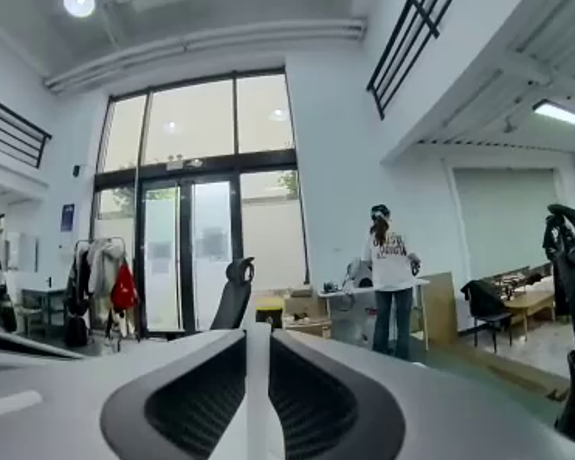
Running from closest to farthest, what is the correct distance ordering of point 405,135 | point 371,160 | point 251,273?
point 251,273
point 405,135
point 371,160

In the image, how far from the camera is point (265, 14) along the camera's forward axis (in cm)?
307.0

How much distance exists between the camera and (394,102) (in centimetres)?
243.1

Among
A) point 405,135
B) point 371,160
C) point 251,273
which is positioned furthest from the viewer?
point 371,160

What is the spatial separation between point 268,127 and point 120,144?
261.2 centimetres

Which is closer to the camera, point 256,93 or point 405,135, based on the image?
point 405,135

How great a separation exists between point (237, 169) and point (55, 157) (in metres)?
3.495

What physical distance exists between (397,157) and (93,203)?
475.7cm

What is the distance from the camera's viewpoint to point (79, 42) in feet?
8.643

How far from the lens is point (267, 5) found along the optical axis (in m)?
2.932

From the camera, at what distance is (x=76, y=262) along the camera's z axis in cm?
258.7

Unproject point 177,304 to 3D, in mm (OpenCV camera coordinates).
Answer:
(-1510, 1060, 2976)

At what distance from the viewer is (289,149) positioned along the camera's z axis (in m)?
3.316

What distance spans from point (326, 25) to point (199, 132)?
268.4 centimetres

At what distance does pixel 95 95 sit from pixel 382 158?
200.74 inches

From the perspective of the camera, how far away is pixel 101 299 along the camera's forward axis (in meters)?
2.825

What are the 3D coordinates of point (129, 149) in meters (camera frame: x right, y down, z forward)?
(-2.636, -1.348, 3.259)

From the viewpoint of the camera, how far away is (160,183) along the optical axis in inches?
126.87

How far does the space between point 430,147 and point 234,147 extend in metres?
2.902

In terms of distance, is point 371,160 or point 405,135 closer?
point 405,135

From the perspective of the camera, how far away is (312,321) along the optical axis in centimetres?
226.9

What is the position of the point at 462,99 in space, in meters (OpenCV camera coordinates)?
(1.730, -1.215, 1.829)

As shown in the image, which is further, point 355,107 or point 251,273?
point 355,107
